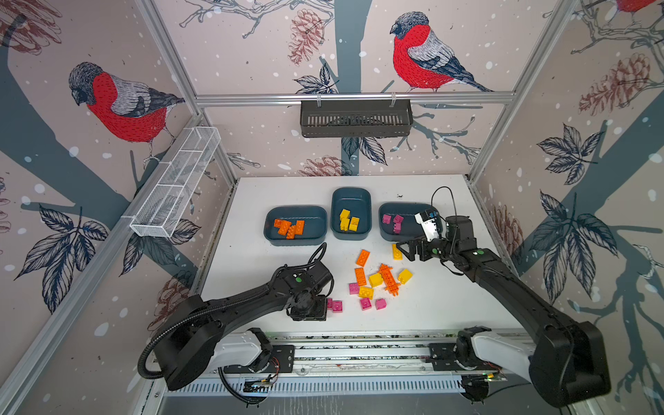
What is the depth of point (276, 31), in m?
0.823
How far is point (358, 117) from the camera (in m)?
1.086
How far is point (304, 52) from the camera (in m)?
0.874
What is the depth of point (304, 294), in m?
0.605
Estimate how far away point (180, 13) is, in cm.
77.1
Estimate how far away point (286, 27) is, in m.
0.820
